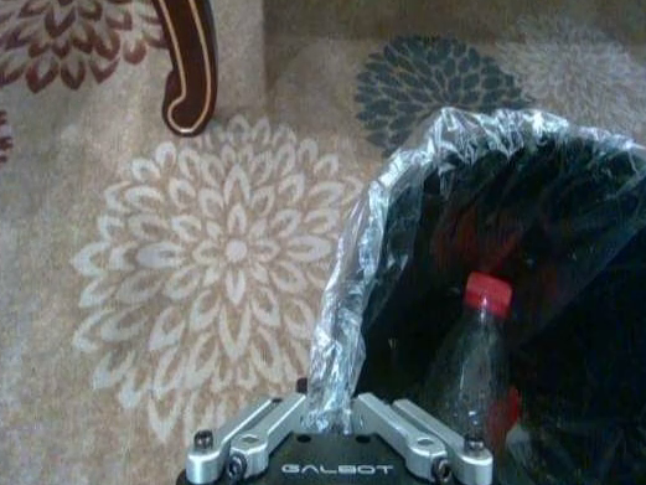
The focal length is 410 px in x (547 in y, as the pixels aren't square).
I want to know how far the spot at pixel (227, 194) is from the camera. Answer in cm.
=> It's about 61.7cm away.
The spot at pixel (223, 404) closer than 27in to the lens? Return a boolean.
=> True
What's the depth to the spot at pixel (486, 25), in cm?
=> Somewhere near 92.2cm.
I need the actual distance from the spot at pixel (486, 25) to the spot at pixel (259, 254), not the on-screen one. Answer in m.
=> Around 0.689m, point to point.
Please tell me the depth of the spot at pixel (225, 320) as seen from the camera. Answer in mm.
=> Around 521mm.
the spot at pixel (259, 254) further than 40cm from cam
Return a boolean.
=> True
